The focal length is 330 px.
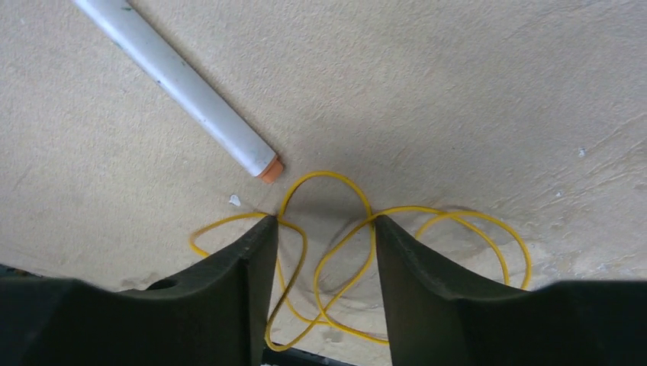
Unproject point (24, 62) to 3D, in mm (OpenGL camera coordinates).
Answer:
(-112, 46, -120)

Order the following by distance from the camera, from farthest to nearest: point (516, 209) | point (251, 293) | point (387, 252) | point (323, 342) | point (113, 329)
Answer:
point (323, 342), point (516, 209), point (387, 252), point (251, 293), point (113, 329)

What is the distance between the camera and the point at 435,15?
0.106 m

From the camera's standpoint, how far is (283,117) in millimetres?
127

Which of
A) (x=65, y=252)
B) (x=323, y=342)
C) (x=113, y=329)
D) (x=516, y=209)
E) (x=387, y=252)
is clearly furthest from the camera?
(x=323, y=342)

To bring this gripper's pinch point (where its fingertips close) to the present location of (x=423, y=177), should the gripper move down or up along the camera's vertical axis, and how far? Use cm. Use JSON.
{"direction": "up", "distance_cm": 2.0}

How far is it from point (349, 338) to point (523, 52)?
173mm

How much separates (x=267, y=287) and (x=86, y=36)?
109 mm

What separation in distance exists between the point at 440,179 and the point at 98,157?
146 mm

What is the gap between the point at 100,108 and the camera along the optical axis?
129 mm

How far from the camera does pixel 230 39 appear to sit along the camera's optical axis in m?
0.113

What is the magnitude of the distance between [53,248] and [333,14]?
0.597ft

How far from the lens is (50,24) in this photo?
113 mm

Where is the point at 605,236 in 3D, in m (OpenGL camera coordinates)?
(0.127, -0.022, -0.151)

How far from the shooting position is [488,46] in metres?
0.110

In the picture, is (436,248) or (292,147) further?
(436,248)

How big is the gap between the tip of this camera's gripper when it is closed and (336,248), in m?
0.019

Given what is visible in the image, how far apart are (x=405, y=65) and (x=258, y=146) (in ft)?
0.200

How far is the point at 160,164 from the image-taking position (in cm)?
14.1

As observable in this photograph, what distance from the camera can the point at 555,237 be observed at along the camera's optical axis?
15.2 centimetres

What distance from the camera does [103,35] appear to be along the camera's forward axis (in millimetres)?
114

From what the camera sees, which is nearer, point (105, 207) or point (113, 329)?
point (113, 329)

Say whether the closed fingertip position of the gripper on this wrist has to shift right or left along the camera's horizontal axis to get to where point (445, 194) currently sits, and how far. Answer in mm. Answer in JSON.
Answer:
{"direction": "right", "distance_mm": 51}

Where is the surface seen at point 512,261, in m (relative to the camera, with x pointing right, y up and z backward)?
(0.090, -0.036, -0.162)

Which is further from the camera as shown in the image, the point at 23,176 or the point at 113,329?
the point at 23,176

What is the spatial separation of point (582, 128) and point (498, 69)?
4.3 centimetres

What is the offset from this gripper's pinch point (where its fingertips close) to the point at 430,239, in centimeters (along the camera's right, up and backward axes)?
(4.9, -0.9, -0.7)
